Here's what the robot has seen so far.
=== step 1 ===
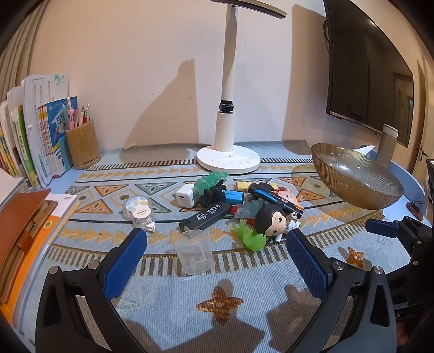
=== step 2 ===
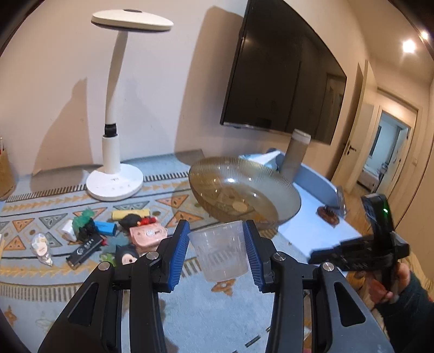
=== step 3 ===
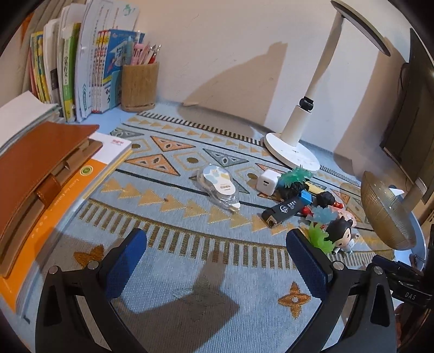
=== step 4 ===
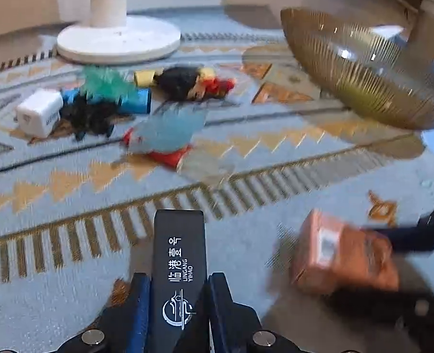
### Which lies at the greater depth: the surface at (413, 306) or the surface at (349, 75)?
The surface at (349, 75).

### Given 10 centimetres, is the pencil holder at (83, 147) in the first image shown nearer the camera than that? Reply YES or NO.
NO.

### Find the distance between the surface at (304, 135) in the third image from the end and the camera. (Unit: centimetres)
49.5 centimetres.

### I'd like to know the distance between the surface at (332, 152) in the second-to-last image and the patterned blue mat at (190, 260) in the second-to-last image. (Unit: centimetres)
55.3 centimetres.

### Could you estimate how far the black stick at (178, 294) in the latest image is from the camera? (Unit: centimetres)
11.2 centimetres.

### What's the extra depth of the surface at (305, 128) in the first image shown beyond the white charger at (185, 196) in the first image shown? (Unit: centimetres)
25.9 centimetres.

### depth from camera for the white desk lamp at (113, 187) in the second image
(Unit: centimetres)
33.9 centimetres.

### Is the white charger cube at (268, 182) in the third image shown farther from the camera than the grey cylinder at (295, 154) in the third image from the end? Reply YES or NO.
NO.

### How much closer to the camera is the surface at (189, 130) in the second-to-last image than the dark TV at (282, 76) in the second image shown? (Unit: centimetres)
13.2 centimetres.

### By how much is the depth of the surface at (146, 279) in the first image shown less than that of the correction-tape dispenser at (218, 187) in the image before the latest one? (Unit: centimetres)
5.9 centimetres.

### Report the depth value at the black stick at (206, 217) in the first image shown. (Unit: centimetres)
22.2 centimetres.

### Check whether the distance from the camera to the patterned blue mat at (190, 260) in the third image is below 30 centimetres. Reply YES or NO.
YES.

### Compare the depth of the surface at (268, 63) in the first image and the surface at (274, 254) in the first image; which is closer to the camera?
The surface at (274, 254) in the first image.

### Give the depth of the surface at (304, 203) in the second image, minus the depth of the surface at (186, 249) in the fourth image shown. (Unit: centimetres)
37.0 centimetres.

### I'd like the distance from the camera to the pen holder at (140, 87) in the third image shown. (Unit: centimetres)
31.8 centimetres.

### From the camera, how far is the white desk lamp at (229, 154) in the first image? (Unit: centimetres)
40.8 centimetres.

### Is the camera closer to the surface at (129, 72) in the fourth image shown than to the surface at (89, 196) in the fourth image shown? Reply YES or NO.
NO.

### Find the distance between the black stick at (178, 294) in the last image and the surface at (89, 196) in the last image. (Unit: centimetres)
8.9 centimetres.

